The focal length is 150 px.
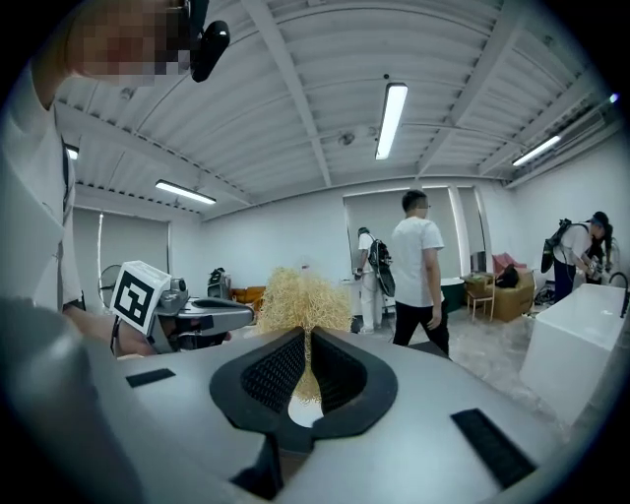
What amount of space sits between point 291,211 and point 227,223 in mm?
1709

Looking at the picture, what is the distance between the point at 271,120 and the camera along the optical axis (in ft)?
4.252

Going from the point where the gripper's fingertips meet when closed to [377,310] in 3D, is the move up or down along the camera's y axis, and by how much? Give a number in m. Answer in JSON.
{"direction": "down", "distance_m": 0.819}

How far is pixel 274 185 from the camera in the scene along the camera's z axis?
2795 millimetres

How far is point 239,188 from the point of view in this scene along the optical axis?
2650 mm

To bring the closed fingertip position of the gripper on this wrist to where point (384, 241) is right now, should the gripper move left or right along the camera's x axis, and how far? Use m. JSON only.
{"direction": "right", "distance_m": 1.427}

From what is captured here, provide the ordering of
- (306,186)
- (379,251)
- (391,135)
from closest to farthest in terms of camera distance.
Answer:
(391,135), (379,251), (306,186)

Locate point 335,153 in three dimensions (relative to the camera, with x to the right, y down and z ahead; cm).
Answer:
(32.5, -152.8, 202.3)

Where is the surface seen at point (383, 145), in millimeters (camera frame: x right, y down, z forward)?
(831, -1287, 1460)

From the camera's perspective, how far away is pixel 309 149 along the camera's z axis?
1.877m

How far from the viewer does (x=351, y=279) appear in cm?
272.1

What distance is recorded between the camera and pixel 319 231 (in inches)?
117.51

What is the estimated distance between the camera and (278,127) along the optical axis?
55.63 inches

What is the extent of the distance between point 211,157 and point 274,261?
87.28 inches

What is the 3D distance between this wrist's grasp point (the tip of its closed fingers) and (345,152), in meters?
2.538

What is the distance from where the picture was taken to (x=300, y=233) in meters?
3.049

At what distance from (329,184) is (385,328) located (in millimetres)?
2686

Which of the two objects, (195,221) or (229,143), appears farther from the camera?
(195,221)

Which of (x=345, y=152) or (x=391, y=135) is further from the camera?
(x=345, y=152)

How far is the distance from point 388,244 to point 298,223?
188.5 cm

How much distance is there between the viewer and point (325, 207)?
9.787 feet

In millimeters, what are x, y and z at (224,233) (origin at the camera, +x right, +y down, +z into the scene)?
(-2226, -472, 3388)

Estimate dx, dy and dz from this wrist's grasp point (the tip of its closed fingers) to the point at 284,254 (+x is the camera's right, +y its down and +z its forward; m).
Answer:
(-0.602, -0.014, 2.981)

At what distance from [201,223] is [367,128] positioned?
4.224 meters

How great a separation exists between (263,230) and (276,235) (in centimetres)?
33.9

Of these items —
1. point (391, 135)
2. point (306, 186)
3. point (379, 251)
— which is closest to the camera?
point (391, 135)
